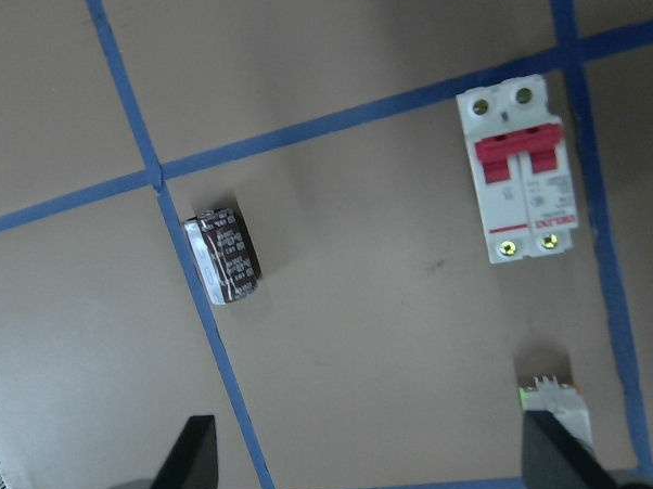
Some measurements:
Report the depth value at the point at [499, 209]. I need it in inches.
About 7.9 inches.
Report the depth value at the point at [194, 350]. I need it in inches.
About 13.3 inches.
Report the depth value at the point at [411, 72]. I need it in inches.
About 10.1 inches.
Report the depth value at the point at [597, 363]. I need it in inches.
About 10.9 inches.
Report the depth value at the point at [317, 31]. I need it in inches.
About 10.3 inches.
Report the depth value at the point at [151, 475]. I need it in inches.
About 14.9 inches.
